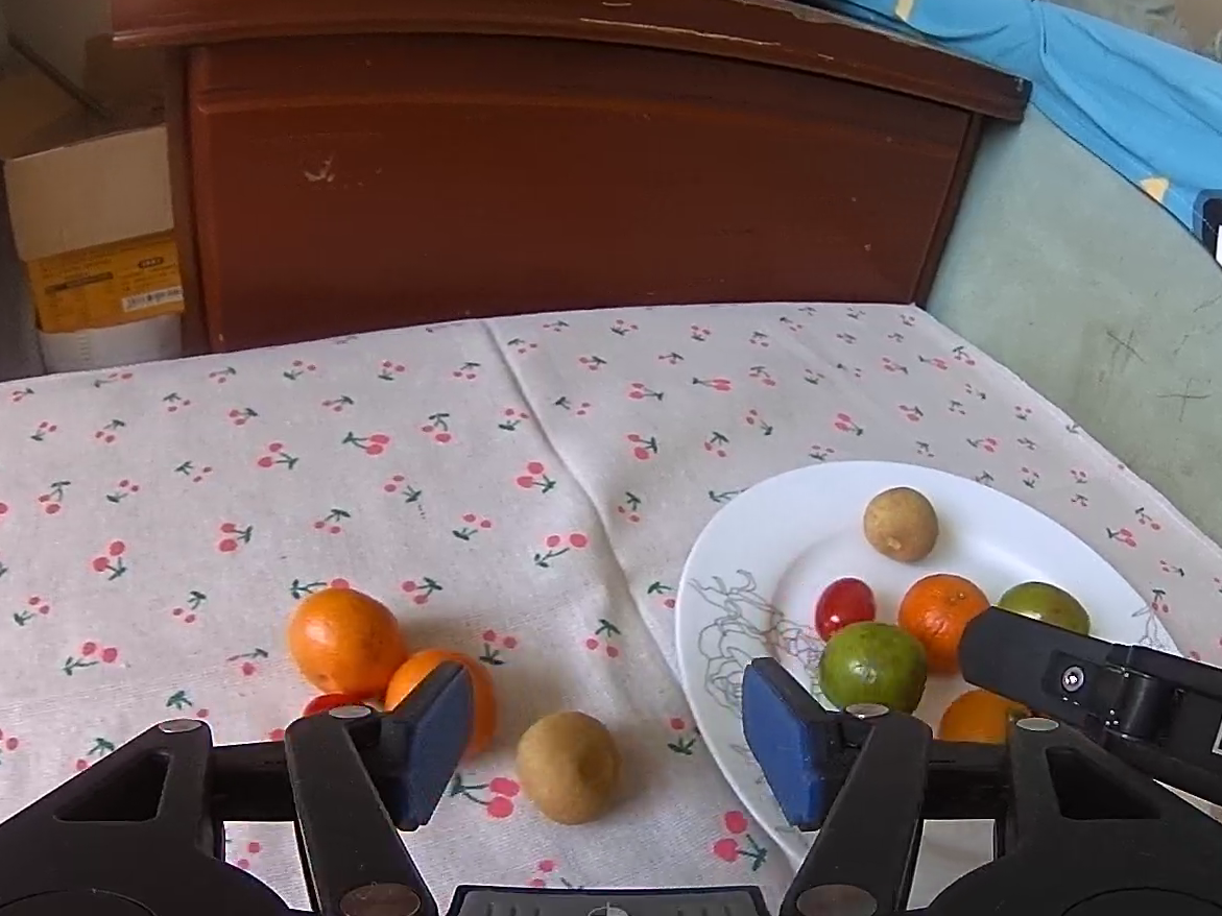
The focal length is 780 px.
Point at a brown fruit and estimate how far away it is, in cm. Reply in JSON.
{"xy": [566, 753], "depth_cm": 18.1}
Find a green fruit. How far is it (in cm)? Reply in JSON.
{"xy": [872, 664], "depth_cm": 20.1}
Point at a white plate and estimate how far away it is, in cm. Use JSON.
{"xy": [757, 570], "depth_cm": 25.5}
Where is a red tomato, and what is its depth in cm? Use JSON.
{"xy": [844, 603], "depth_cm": 23.6}
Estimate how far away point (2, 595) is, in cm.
20.1
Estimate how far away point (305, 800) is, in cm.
7.7
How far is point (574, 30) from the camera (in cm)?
30.0
